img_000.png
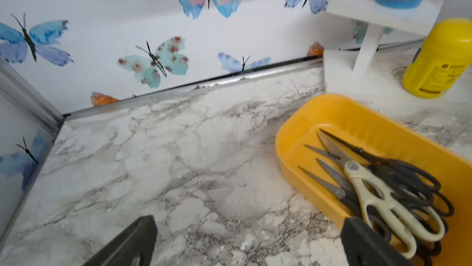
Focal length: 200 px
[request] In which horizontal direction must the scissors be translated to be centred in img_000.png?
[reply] left
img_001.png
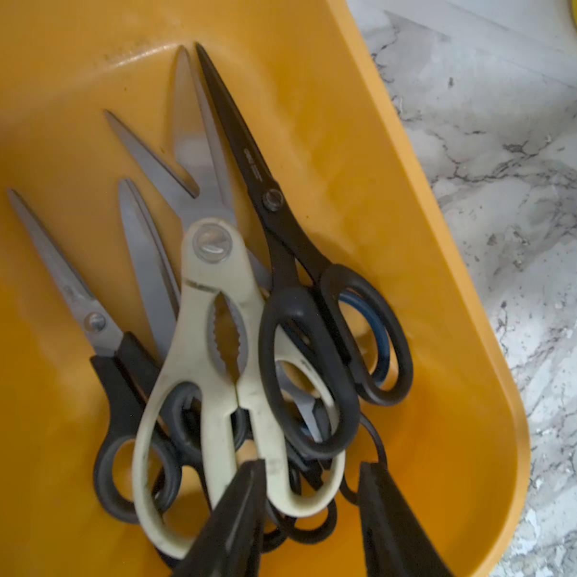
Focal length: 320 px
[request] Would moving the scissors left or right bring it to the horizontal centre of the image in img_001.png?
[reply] right
